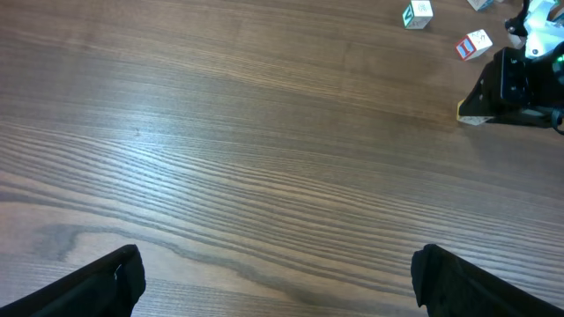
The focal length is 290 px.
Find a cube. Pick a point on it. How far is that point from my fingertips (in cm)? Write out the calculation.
Where the fingertips would meet: at (279, 260), depth ≈ 9.5 cm
Cube: at (418, 13), depth ≈ 42.8 cm
Forward = object depth - fingertip depth = 42.8 - 9.5 = 33.3 cm
Right of the fingertips ≈ 20.5 cm
Down from the fingertips ≈ -25.3 cm
Distance = √(forward² + right² + down²) = √(33.3² + 20.5² + (-25.3)²) = 46.6 cm
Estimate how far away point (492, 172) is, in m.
0.402
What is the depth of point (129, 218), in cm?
34.4
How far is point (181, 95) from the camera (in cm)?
39.2
